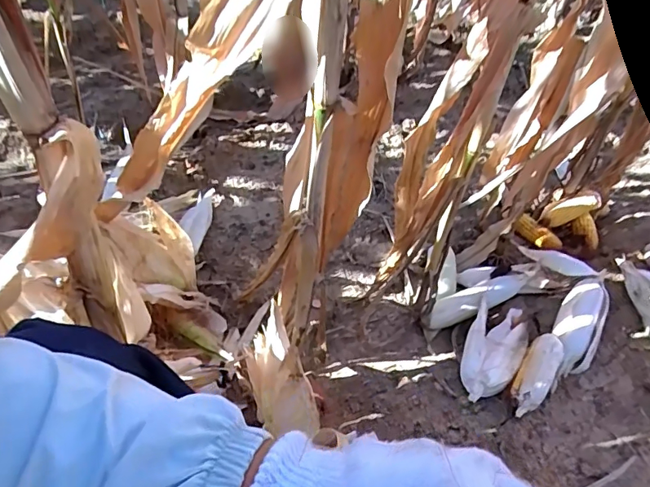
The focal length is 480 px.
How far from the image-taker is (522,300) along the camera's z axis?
1.035 meters

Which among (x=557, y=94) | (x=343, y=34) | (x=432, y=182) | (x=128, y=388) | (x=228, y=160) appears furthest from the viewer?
(x=228, y=160)

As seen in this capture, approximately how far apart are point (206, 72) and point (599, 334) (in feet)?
2.862

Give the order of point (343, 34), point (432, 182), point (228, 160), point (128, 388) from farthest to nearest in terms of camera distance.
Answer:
point (228, 160) → point (432, 182) → point (343, 34) → point (128, 388)

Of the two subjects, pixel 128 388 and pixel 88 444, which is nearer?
pixel 88 444

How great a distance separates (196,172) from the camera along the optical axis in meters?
1.131

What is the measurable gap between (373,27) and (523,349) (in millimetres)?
683

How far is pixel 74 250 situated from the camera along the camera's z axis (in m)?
0.395

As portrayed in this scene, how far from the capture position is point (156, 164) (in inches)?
24.19

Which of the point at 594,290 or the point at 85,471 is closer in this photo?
the point at 85,471

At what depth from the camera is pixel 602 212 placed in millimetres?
1354

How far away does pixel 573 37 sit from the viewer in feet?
2.879

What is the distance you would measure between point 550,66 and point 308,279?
0.716 meters

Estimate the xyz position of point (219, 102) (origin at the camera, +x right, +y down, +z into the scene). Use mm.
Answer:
(-230, -310, 1044)

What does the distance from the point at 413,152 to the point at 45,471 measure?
65.9 cm

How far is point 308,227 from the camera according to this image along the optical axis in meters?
0.646

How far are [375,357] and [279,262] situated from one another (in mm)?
354

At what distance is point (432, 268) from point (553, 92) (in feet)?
1.403

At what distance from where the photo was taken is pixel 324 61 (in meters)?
0.461

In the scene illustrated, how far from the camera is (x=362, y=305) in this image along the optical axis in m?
0.998

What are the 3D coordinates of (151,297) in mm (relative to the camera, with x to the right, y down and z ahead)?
(-287, 90, 787)

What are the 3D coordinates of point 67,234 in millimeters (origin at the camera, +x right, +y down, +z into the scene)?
(-207, -7, 382)

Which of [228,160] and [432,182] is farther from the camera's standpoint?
[228,160]
